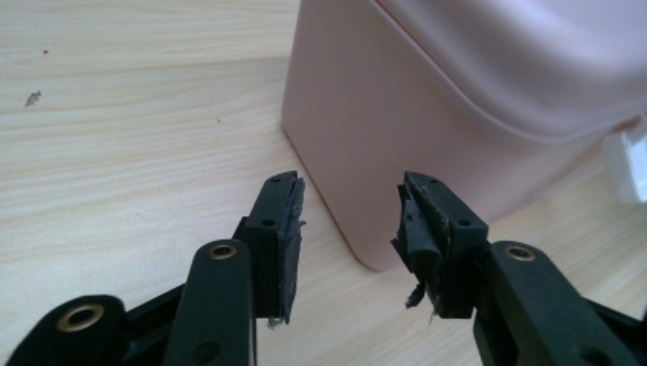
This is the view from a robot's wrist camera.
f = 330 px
Camera distance of the spot at (496, 305)? No need to be exact. approx. 7 cm
How far into the scene is the spot at (324, 276), counting from the camera? No need to be exact. approx. 19 cm
What is the direct line distance between the spot at (409, 49) and the spot at (589, 267)? No need to be exact. approx. 24 cm
Can you estimate how far the spot at (530, 166) is from the spot at (324, 276)? No need to be exact. approx. 12 cm
Is the distance from the camera to the spot at (29, 215) greater than the distance to the spot at (530, 166)? True or false? true
What's the z-distance of the spot at (589, 267) from the camera? No need to be exact. approx. 25 cm
